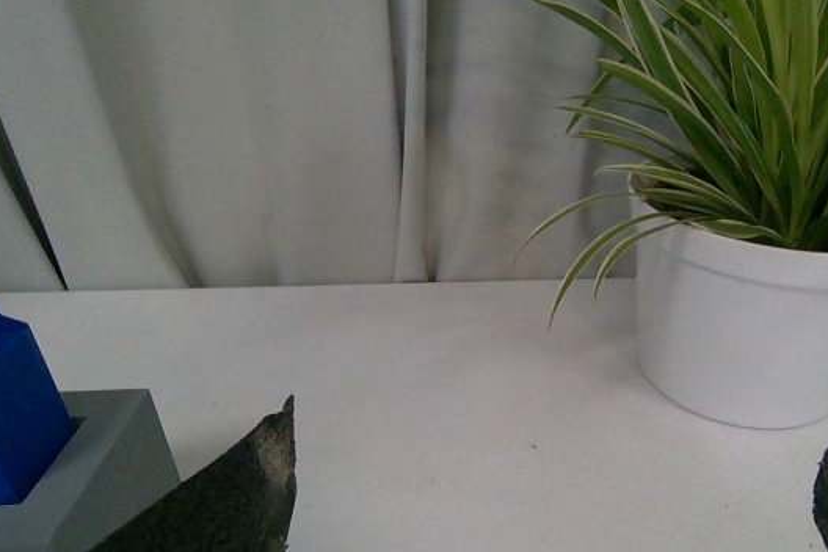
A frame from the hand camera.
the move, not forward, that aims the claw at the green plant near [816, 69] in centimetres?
You'd go 14.5 cm right and 2.6 cm up.
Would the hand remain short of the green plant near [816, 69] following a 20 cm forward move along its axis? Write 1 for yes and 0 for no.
1
